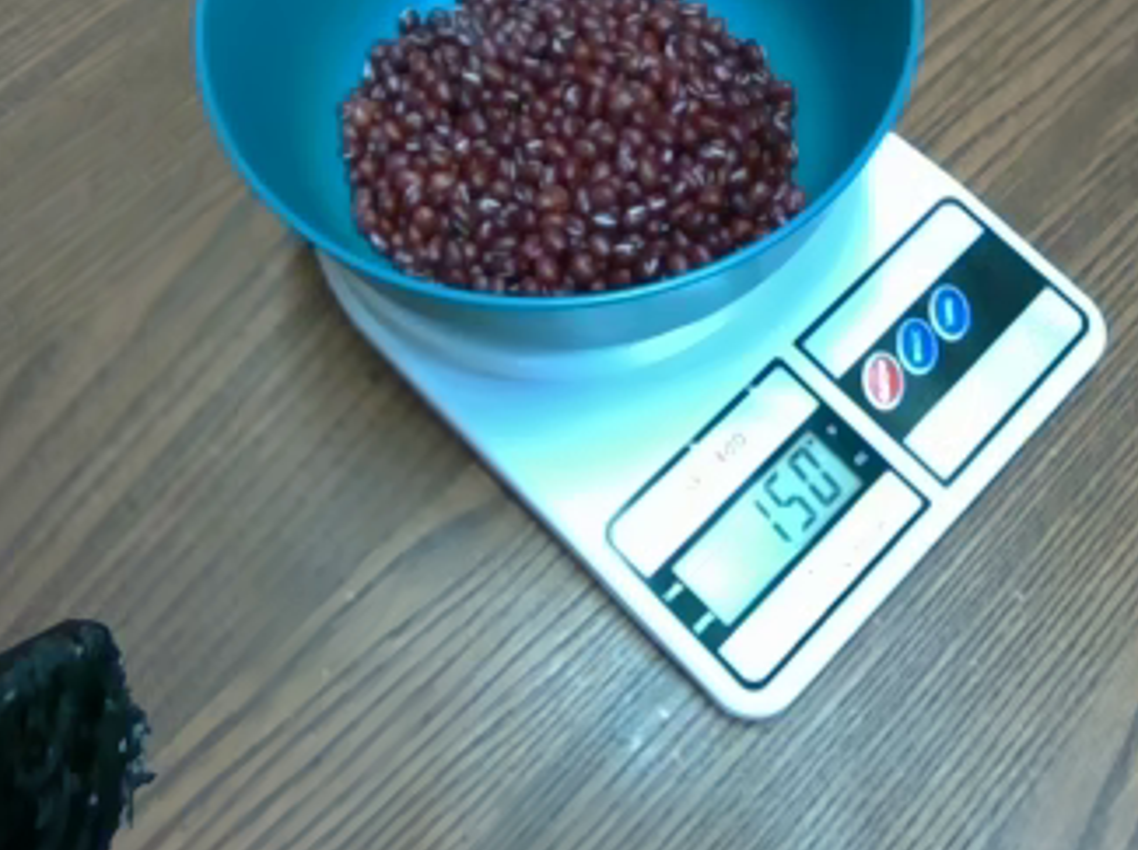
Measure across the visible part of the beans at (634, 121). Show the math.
Actual size ≈ 12.3 cm
Edges: (344, 152), (793, 105)
Apparent size = √((793 - 344)² + (152 - 105)²) = 451 px
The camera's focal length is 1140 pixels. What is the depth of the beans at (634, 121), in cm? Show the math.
Depth = focal length · actual size / apparent size = 1140 · 12.3 / 451 = 31.1 cm
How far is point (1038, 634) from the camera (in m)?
0.297
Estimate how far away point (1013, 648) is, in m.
0.295
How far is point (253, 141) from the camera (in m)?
0.255
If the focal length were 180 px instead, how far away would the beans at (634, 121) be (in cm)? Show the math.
Depth = focal length · actual size / apparent size = 180 · 12.3 / 451 = 4.9 cm
